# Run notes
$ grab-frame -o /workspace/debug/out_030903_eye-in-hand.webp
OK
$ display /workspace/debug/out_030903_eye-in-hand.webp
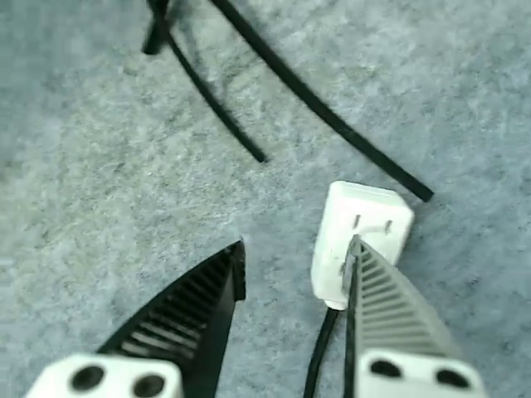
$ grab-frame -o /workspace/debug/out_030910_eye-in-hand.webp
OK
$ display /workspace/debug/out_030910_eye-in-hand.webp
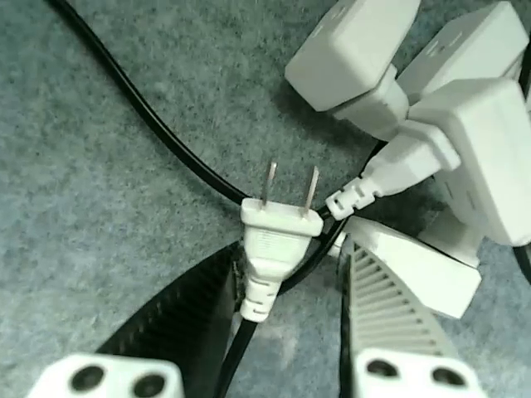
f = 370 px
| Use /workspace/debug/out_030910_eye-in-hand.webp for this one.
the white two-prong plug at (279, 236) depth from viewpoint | 115 millimetres. |
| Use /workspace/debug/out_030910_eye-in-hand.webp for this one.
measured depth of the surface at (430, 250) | 133 millimetres. |
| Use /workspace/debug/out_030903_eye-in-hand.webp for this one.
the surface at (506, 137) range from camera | 149 millimetres. |
